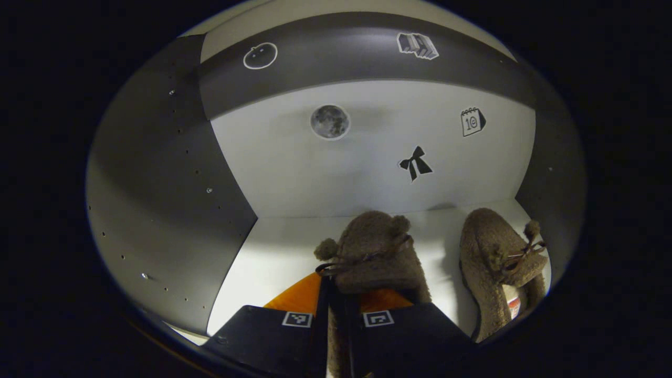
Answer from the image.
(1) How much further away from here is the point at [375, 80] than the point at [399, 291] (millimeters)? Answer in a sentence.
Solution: From the camera, the point at [375, 80] is more distant than the point at [399, 291] by 39 millimeters.
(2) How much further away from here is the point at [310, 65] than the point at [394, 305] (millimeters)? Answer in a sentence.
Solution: From the camera, the point at [310, 65] is more distant than the point at [394, 305] by 52 millimeters.
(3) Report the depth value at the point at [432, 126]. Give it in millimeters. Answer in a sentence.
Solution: The point at [432, 126] is at a depth of 152 millimeters.
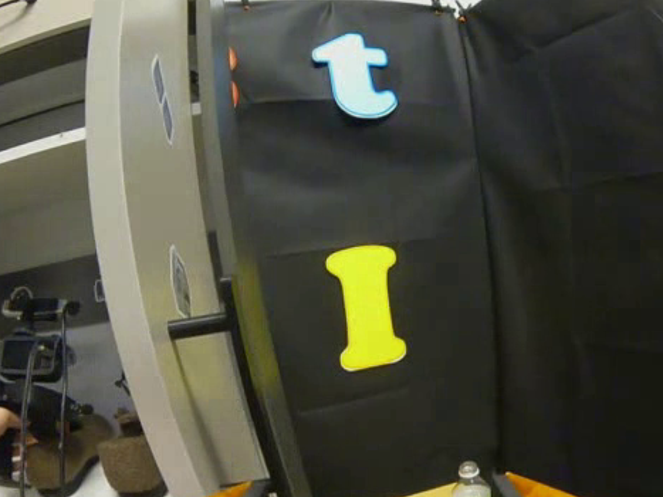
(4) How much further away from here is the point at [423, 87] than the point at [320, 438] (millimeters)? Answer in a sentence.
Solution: From the camera, the point at [423, 87] is more distant than the point at [320, 438] by 180 millimeters.
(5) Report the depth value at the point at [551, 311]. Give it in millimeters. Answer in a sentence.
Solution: The point at [551, 311] is at a depth of 961 millimeters.
